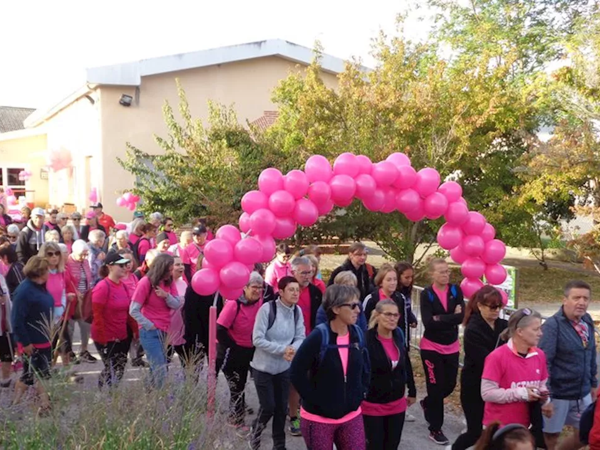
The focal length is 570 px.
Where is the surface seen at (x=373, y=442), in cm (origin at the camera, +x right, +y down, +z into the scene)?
(55, 165, 435)

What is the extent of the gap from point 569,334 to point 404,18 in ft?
28.0

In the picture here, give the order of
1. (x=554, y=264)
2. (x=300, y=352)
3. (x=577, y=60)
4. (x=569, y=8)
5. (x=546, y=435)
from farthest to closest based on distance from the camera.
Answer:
(x=569, y=8) → (x=554, y=264) → (x=577, y=60) → (x=546, y=435) → (x=300, y=352)

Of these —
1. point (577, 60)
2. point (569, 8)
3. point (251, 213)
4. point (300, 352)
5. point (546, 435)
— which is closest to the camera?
point (300, 352)

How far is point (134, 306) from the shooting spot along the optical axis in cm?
555

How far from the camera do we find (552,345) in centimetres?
459

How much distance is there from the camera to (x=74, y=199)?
75.0 ft

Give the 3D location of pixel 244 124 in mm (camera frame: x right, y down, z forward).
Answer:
(-1856, -3388, 19150)

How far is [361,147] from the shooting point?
11.2 meters

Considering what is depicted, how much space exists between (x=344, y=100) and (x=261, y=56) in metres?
8.71

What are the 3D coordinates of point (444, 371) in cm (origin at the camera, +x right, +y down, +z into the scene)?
(139, 141, 555)

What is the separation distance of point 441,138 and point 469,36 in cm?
1231

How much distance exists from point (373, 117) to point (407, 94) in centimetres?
94

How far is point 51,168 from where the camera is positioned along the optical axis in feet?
81.6

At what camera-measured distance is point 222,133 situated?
1226 cm

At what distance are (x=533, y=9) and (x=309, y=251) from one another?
1936 cm

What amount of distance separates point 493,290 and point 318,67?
9.13 meters

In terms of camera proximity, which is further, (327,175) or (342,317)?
(327,175)

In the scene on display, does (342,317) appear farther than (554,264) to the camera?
No

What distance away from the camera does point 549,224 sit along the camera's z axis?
47.1 ft

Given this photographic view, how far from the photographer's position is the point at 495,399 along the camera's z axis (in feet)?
13.5

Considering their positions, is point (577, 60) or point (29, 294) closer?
point (29, 294)

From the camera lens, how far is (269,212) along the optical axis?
6.03 meters
